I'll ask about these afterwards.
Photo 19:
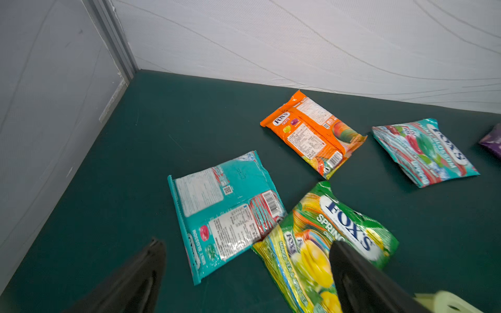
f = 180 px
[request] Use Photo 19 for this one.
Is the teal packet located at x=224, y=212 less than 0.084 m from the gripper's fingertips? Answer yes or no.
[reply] no
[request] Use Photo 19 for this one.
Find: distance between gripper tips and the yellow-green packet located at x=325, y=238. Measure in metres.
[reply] 0.188 m
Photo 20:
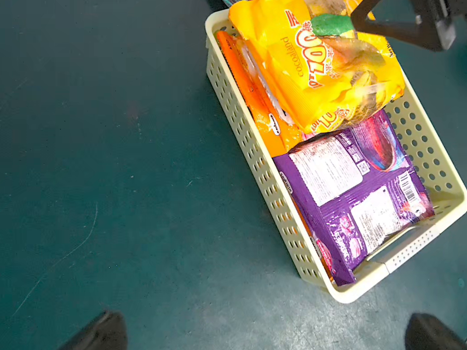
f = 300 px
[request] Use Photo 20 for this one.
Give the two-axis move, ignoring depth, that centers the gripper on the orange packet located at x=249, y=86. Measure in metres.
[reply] left 0.017 m, then up 0.013 m
